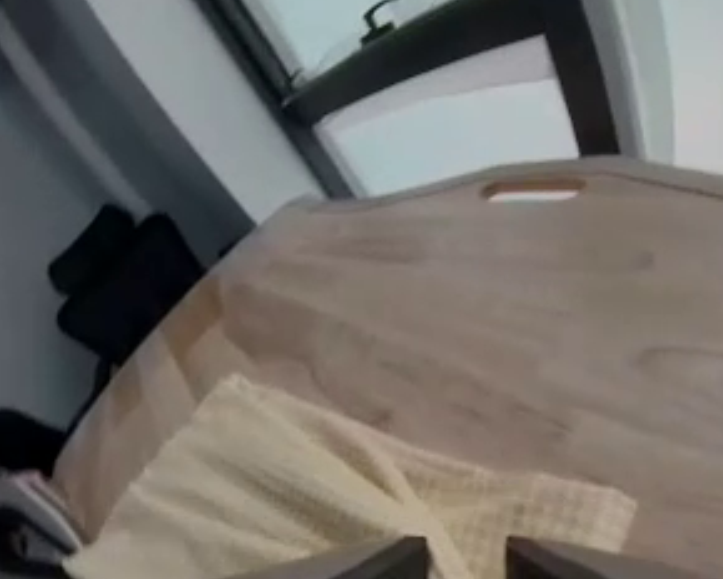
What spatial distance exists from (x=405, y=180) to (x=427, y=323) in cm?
88.1

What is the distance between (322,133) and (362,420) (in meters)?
1.126

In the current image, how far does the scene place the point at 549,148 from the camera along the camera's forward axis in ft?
2.123

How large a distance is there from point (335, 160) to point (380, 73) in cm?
45.9

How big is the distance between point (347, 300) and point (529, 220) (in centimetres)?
18.5

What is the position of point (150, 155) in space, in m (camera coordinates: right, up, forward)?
(-0.873, 0.552, 1.512)

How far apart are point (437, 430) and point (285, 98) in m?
1.162

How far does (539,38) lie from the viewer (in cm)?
51.2

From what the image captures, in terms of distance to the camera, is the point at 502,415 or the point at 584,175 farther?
the point at 584,175

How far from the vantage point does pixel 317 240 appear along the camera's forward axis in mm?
558

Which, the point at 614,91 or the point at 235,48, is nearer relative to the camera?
the point at 614,91

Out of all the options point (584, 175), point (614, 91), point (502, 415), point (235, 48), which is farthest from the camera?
point (235, 48)

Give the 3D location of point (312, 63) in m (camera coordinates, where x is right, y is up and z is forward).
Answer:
(-0.161, 0.643, 1.043)

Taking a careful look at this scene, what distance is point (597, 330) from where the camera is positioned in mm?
180

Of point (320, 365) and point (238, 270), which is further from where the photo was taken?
point (238, 270)

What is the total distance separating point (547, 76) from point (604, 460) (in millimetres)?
652

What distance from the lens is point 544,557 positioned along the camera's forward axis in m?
0.070

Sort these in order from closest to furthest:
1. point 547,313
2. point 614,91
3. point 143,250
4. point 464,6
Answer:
1. point 547,313
2. point 614,91
3. point 464,6
4. point 143,250

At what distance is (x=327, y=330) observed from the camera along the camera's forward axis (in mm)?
349

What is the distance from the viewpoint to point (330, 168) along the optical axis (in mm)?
1247

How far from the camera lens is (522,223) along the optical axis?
0.303 m

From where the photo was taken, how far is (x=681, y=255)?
7.04 inches

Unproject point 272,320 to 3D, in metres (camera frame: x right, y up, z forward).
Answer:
(-0.102, -0.034, 0.439)
